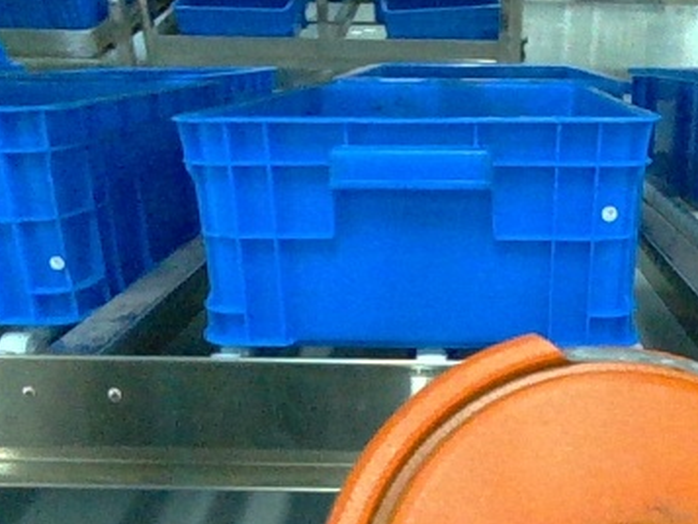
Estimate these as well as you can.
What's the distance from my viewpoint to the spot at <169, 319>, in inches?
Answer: around 25.5 inches
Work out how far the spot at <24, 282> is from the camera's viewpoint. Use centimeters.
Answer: around 61.1 centimeters
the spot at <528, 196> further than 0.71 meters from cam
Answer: no
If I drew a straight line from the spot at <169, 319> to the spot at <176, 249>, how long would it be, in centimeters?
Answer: around 16.0 centimeters
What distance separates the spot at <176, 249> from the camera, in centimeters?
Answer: around 79.6 centimeters
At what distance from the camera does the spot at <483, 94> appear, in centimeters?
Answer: around 90.8 centimeters
